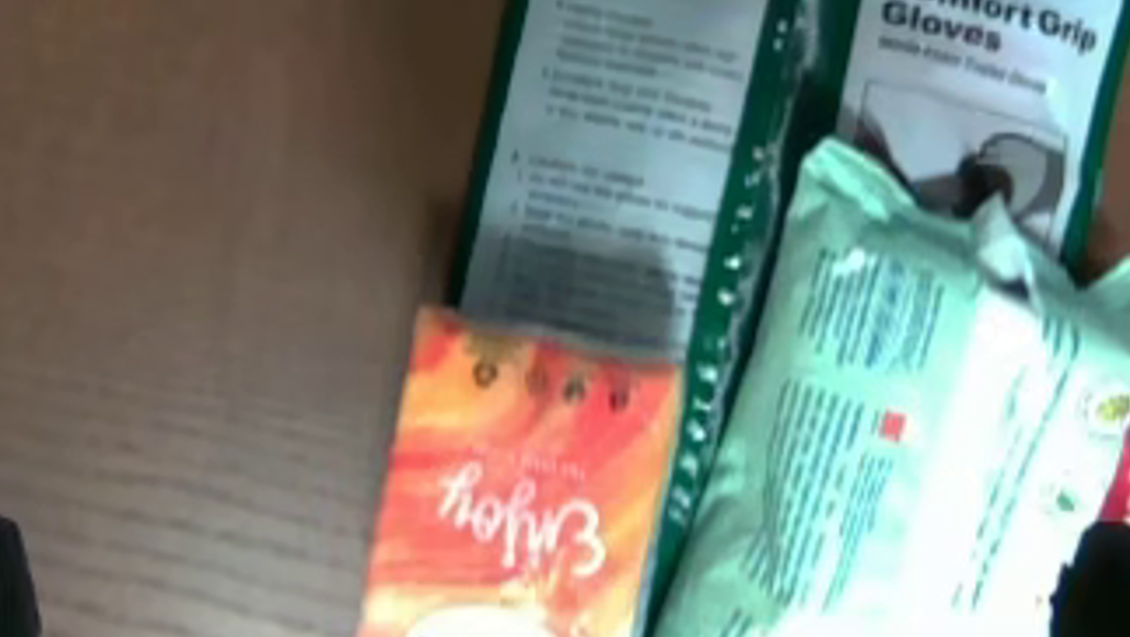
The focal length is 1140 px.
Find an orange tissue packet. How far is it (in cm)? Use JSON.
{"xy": [533, 449], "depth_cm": 20.2}
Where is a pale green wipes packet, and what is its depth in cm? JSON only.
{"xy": [942, 372], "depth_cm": 21.1}
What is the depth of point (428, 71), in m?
0.249
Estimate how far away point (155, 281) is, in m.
0.243
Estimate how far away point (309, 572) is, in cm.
24.1
